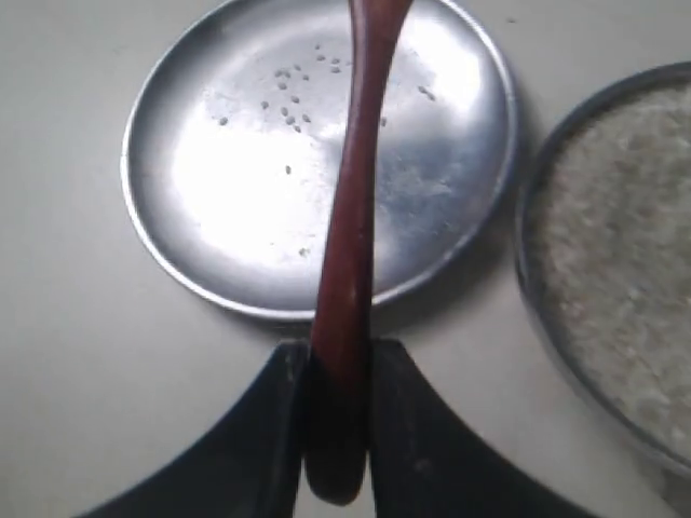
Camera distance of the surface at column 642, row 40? ~263 mm
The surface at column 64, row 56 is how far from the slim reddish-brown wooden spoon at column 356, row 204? ~309 mm
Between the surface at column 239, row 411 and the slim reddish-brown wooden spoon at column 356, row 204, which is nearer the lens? the surface at column 239, row 411
